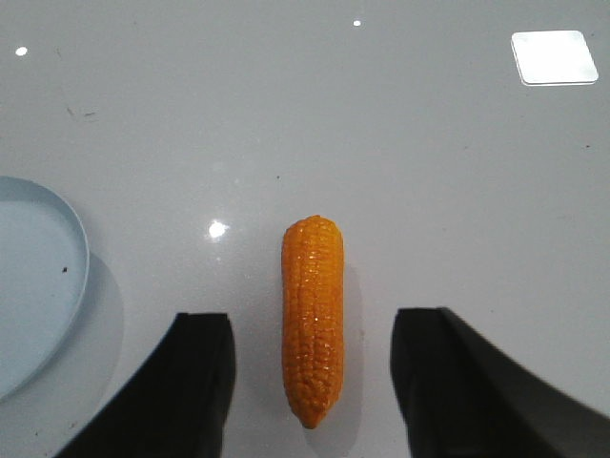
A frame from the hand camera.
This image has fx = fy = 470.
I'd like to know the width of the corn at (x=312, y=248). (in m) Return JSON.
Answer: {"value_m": 0.037}
